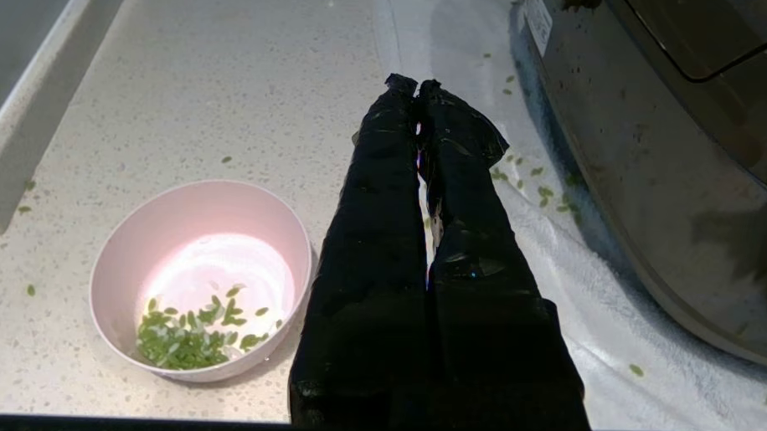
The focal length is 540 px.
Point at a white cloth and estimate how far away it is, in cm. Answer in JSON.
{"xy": [445, 23], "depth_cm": 51.7}
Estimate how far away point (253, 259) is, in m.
0.347
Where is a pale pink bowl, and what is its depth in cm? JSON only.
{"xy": [214, 237], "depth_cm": 35.0}
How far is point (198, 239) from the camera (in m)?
0.348
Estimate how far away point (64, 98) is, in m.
0.434
